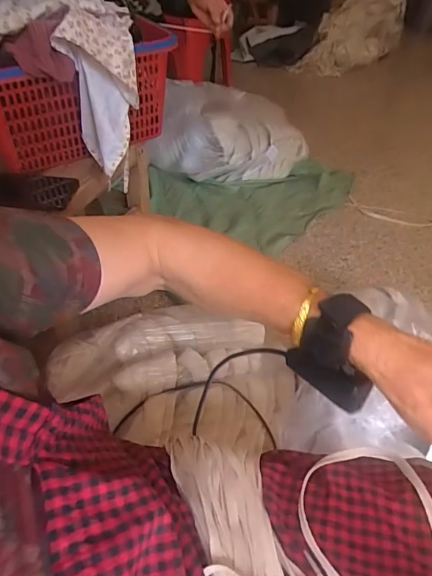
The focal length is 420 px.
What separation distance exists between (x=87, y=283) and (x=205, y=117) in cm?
113.4

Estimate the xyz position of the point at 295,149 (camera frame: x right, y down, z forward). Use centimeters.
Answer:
(26.8, -46.6, 142.0)

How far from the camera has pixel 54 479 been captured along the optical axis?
234 mm

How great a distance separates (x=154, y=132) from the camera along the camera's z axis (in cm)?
75.5

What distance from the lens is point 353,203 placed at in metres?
1.371

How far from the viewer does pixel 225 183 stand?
4.553 feet

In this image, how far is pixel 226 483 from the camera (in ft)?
1.177

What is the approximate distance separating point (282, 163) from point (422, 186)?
18.62 inches

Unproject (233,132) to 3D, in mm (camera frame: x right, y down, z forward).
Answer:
(53, -478, 1299)

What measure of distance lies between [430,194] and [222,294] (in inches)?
50.91

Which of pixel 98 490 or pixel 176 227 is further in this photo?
pixel 176 227

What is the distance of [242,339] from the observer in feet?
2.441

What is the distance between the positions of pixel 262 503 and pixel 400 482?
112 millimetres

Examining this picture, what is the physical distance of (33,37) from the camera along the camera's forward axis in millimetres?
518

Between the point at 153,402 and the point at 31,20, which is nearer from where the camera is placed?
the point at 31,20

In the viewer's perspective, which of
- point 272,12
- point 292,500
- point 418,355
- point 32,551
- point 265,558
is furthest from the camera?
point 272,12

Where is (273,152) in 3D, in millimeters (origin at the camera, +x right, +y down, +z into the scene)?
(190, -446, 1388)

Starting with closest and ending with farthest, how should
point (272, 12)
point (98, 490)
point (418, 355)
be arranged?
point (98, 490) → point (418, 355) → point (272, 12)

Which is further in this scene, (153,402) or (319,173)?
(319,173)

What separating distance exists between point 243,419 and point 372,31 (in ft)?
7.365

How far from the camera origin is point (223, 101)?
1367 mm

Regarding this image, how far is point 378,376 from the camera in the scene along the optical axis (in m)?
0.295

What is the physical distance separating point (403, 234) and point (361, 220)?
131 millimetres
